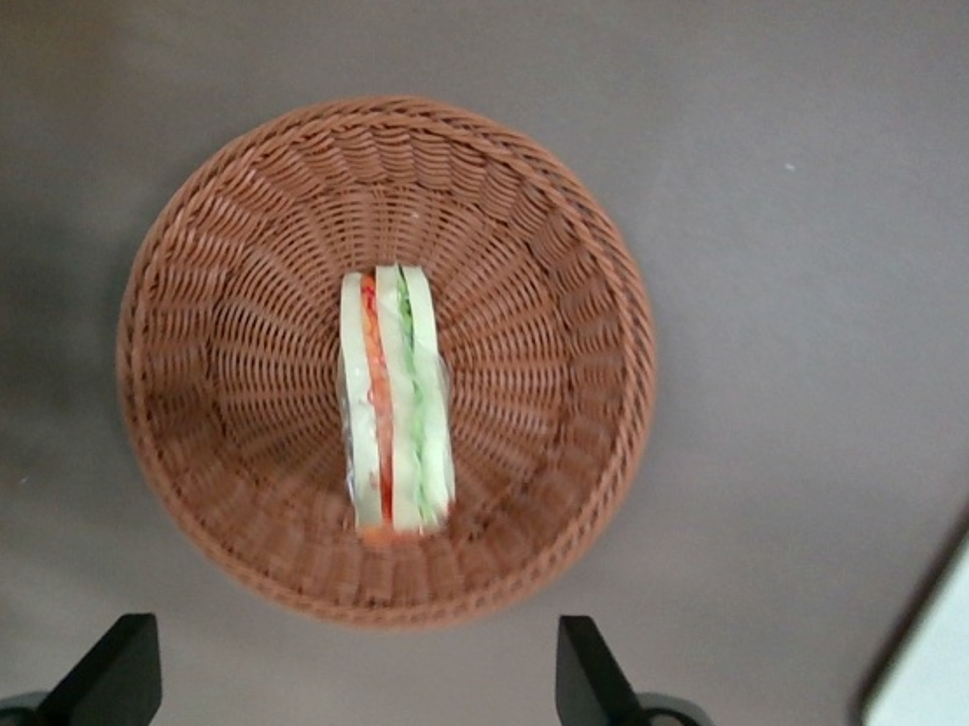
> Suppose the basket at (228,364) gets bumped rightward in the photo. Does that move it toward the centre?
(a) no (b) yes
(b) yes
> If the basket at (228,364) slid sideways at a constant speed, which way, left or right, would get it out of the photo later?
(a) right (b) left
(a) right
